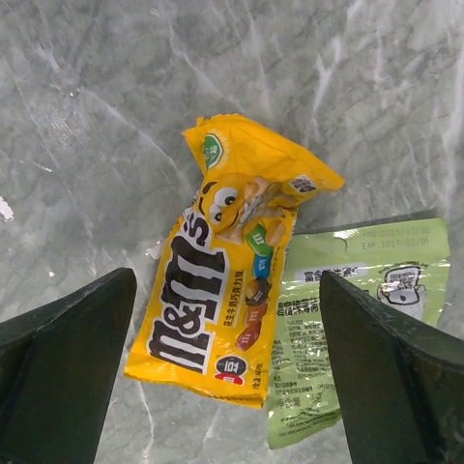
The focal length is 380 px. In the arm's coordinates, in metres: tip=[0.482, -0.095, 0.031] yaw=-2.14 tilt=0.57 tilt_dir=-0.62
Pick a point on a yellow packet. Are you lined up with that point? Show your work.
Yellow packet: at (215, 309)
Where the gripper would land: (244, 282)
Gap right in the image ≈ -0.011 m
Gap up in the image ≈ -0.006 m
Image right, in the arm's axes = (cos(yaw), sin(yaw)) = (cos(-2.14), sin(-2.14)) = (-0.539, -0.842)
Image up, in the arm's axes = (-sin(yaw), cos(yaw)) = (0.842, -0.539)
Move = gap right × image right + gap up × image up = -0.011 × (-0.539, -0.842) + (-0.006) × (0.842, -0.539) = (0.001, 0.012) m
Target = tip + move = (0.482, -0.095) + (0.001, 0.012) = (0.483, -0.083) m
Distance to move = √(0.001² + 0.012²) = 0.012 m
Lined up (within 0.02 m)? 0.012 < 0.02, so yes
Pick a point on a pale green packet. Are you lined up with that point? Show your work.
Pale green packet: at (301, 344)
Where the gripper would land: (244, 282)
Gap right in the image ≈ 0.026 m
Gap up in the image ≈ -0.038 m
Image right, in the arm's axes = (cos(yaw), sin(yaw)) = (cos(-2.14), sin(-2.14)) = (-0.539, -0.842)
Image up, in the arm's axes = (-sin(yaw), cos(yaw)) = (0.842, -0.539)
Move = gap right × image right + gap up × image up = 0.026 × (-0.539, -0.842) + (-0.038) × (0.842, -0.539) = (-0.046, -0.001) m
Target = tip + move = (0.482, -0.095) + (-0.046, -0.001) = (0.436, -0.096) m
Distance to move = √((-0.046)² + (-0.001)²) = 0.046 m
Lined up (within 0.02 m)? 0.046 ≥ 0.02, so no
